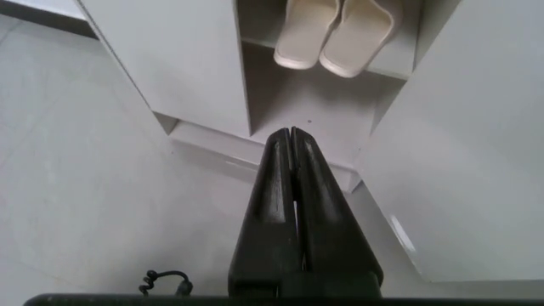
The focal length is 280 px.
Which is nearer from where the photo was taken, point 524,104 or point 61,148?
point 524,104

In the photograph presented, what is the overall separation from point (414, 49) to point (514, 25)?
0.861 feet

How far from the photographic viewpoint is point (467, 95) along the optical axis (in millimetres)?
329

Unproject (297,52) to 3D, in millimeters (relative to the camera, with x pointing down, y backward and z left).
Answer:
(-174, -488, -48)

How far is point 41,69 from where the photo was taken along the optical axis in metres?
1.025

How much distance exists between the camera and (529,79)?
10.44 inches

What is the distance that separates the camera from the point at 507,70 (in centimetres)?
27.9

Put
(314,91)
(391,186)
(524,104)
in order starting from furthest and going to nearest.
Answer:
(314,91), (391,186), (524,104)

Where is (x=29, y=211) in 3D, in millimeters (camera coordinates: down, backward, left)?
(178, -815, 713)

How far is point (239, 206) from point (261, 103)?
30.4 centimetres

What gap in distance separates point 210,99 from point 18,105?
0.828 metres

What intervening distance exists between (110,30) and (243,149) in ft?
1.461

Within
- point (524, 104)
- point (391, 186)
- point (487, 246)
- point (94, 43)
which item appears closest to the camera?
point (524, 104)

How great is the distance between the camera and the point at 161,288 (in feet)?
2.387

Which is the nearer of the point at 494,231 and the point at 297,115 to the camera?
the point at 494,231

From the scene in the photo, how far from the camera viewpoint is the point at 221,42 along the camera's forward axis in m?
0.456

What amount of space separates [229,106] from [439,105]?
401 mm

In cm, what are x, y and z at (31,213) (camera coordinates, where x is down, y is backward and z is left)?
(18.5, -81.2, 70.2)

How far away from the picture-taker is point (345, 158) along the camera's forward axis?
2.244 feet

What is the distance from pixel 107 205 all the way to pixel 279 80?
622mm

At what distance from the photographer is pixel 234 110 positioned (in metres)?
0.621

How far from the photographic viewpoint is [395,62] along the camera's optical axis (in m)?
0.501

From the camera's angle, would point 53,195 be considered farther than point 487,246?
Yes
